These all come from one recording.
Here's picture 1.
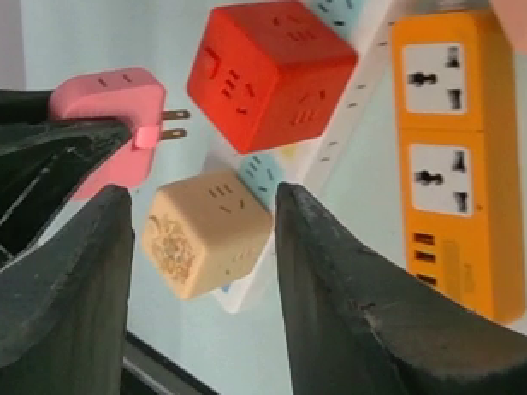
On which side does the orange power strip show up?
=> Right.
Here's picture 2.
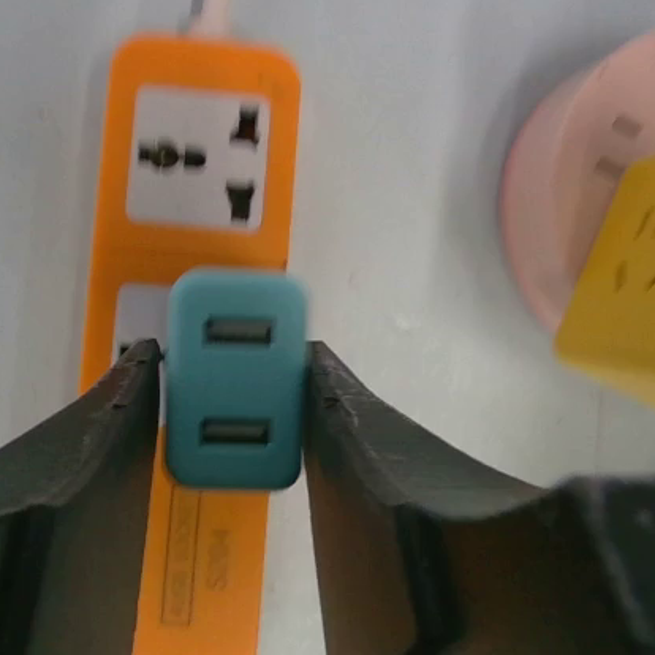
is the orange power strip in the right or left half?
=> Left.
